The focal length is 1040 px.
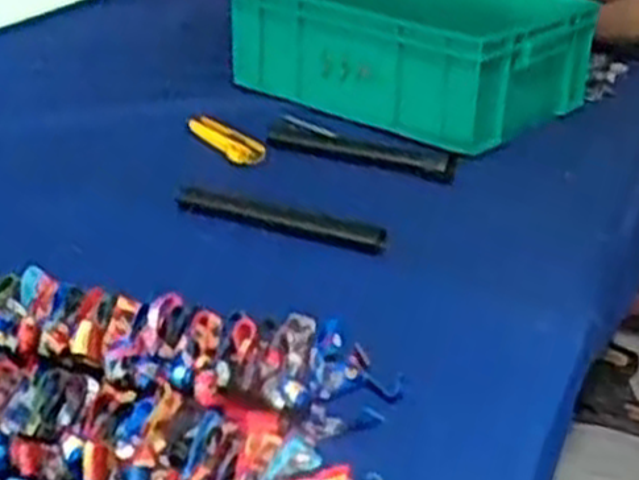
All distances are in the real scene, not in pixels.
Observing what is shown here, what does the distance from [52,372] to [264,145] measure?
54.7 centimetres

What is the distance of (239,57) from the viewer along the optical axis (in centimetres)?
135.6

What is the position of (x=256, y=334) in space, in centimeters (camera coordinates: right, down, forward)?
(-4.8, 7.1, 79.6)

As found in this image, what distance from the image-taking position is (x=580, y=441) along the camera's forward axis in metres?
1.869

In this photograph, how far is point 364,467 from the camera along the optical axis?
2.192 feet

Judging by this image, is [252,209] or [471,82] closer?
[252,209]

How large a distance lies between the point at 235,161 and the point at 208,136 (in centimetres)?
6.0

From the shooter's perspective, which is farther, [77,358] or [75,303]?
[75,303]

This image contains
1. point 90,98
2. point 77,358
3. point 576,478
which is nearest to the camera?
point 77,358

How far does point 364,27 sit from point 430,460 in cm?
68.1

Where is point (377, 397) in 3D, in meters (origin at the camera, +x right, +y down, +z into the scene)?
(0.042, 0.114, 0.756)

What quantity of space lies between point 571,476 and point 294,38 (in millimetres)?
926

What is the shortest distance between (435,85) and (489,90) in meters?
0.064

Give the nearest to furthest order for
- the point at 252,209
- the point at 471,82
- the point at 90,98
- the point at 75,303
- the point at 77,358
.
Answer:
1. the point at 77,358
2. the point at 75,303
3. the point at 252,209
4. the point at 471,82
5. the point at 90,98

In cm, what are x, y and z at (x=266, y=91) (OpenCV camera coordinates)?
(-6.8, -19.3, 134.8)

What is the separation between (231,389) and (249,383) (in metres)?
0.014

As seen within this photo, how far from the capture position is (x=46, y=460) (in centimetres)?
65.1

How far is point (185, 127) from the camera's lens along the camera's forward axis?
4.096 feet

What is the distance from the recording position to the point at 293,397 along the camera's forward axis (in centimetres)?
71.9

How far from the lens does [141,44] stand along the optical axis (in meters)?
1.389

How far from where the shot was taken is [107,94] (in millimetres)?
1304

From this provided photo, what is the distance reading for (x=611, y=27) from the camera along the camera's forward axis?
1.454 meters

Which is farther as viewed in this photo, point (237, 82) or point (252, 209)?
point (237, 82)
